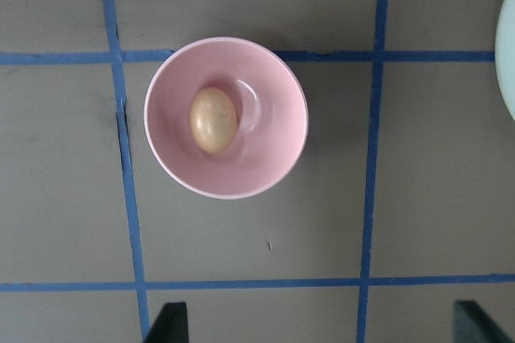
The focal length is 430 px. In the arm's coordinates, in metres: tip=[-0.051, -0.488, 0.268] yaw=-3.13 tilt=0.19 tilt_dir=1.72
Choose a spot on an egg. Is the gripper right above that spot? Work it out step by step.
Egg: pixel (213, 118)
Where the gripper would land: (291, 147)
Gap right in the picture ≈ -0.067 m
Gap up in the picture ≈ 0.024 m
Picture right, in the arm's axes = (cos(yaw), sin(yaw)) = (cos(-3.13), sin(-3.13)) = (-1.000, -0.012)
Picture up, in the arm's axes = (-sin(yaw), cos(yaw)) = (0.012, -1.000)
Move = gap right × picture right + gap up × picture up = -0.067 × (-1.000, -0.012) + 0.024 × (0.012, -1.000) = (0.067, -0.023) m
Goal = tip + move = (-0.051, -0.488) + (0.067, -0.023) = (0.016, -0.511) m
Length of the move = √(0.067² + (-0.023)²) = 0.071 m
Lined up (within 0.02 m)? 0.071 ≥ 0.02, so no
